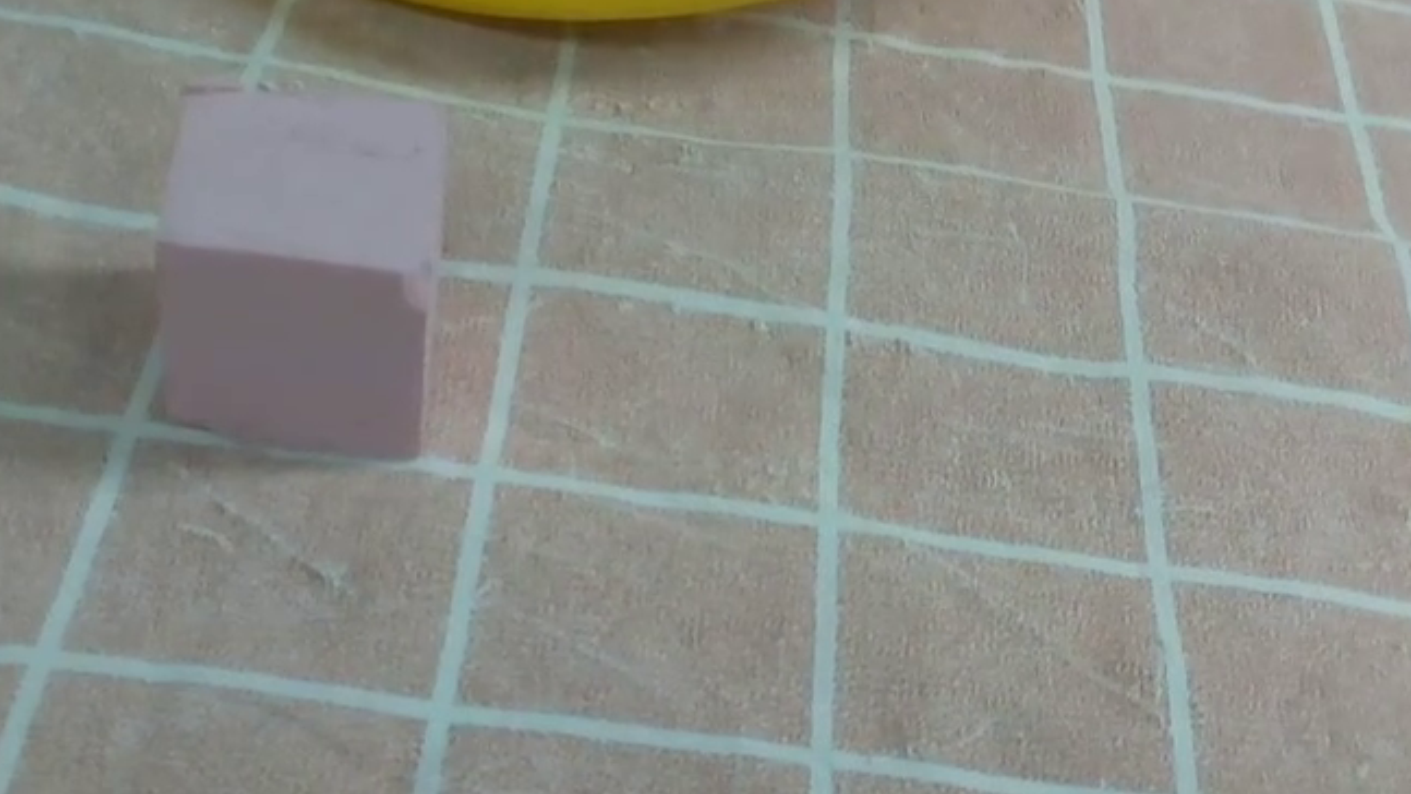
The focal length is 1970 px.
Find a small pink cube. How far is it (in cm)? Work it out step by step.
Location: (299, 210)
Edge pixels: (281, 445), (313, 96)
Span in pixels = √((313 − 281)² + (445 − 96)²) = 350 px
Actual span ≈ 4.7 cm
Depth = focal length × actual span ÷ span in pixels = 1970 × 4.7 ÷ 350 = 26.5 cm
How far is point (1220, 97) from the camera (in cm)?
36.1
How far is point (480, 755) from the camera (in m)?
0.24
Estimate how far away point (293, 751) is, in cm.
24.0
